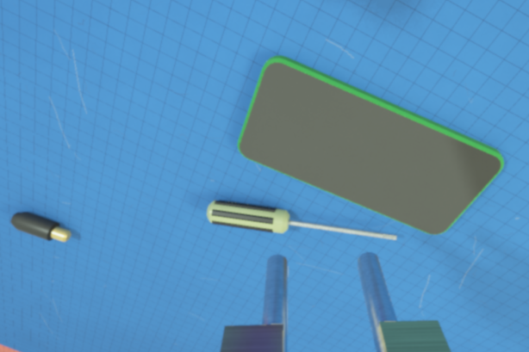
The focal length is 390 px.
1. to reach the phone the gripper should move how much each direction in its frame
Tell me briefly.
I'd say 3.4 centimeters right, 0.5 centimeters up and 10.4 centimeters forward.
2. From the tips of the fingers, how far forward along the approach axis is the screwdriver? Tell me briefly.
Approximately 11.6 centimeters.
3. Should you shift left or right to be lined up with the plug? Tell me briefly.
I'd say left.
4. Which ways, and how much each, should the gripper shift so its fingertips land on pixel [487, 93]? Tell me briefly.
It's 10.0 centimeters right, 4.3 centimeters up and 9.4 centimeters forward.
5. from the fingertips, is pixel [439, 84] under 19 centimeters away
Yes
